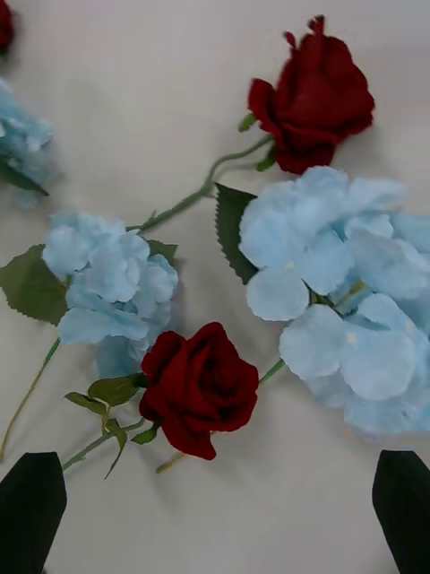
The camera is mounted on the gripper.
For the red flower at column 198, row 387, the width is 3.3 in.
